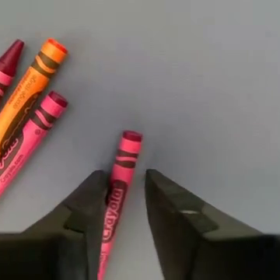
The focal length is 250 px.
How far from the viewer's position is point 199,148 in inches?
4.36

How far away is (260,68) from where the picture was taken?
0.355 feet

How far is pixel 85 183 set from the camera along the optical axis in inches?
3.35

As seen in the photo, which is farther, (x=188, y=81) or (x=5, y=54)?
(x=188, y=81)

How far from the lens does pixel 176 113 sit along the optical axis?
106 millimetres

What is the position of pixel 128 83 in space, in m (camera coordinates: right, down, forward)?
(-0.005, -0.022, 0.100)

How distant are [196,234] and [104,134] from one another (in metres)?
0.054

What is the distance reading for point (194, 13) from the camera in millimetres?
99

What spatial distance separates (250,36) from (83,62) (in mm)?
66

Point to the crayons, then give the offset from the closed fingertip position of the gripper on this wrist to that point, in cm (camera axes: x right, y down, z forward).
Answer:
[3, 132], offset (-4.5, -2.1, -2.2)

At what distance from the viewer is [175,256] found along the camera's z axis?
7.9 cm

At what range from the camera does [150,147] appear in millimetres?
108

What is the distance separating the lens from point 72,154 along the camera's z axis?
10.2 centimetres

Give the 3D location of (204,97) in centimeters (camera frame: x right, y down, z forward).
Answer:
(2.5, -1.7, 10.7)

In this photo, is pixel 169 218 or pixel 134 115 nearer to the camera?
pixel 169 218

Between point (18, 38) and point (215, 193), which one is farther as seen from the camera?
point (215, 193)

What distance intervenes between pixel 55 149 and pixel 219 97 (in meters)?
0.070
